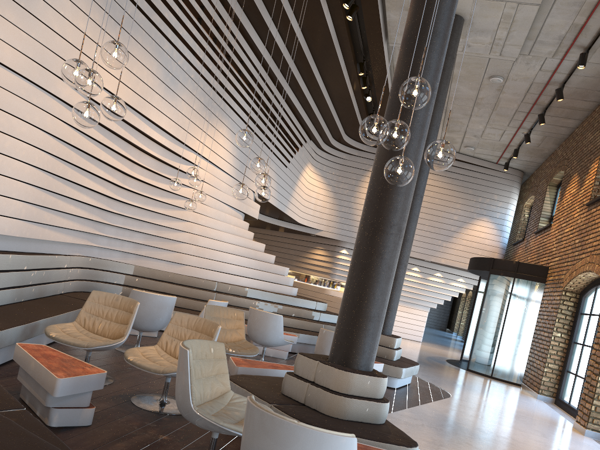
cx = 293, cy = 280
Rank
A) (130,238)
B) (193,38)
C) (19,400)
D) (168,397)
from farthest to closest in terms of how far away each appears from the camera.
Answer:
(130,238)
(193,38)
(168,397)
(19,400)

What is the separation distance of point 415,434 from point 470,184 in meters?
12.7

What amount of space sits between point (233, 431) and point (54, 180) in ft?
12.9

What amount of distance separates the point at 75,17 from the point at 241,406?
13.7 feet

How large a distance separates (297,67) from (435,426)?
8064 mm

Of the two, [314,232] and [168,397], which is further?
[314,232]

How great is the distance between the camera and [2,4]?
14.0 ft

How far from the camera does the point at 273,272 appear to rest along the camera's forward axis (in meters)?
10.2

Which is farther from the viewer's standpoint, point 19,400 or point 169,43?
point 169,43

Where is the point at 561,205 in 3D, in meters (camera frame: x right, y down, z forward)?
(6.13, -1.72, 11.85)

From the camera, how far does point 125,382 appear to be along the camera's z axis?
4.82 m

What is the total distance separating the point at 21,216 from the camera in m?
5.12

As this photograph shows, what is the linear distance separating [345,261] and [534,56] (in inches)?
343

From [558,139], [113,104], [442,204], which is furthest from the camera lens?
[442,204]

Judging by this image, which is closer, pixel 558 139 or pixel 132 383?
pixel 132 383

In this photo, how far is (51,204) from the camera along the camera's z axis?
566 centimetres

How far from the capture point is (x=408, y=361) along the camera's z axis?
8476 millimetres

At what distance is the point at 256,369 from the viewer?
5.02 meters

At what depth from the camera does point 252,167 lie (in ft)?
17.0

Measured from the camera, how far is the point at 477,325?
1238 centimetres

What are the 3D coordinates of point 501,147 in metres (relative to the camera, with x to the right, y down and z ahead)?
(5.87, -3.78, 14.62)

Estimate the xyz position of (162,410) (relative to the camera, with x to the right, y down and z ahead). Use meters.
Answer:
(-1.08, 1.06, 4.23)

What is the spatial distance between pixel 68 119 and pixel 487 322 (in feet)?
33.1
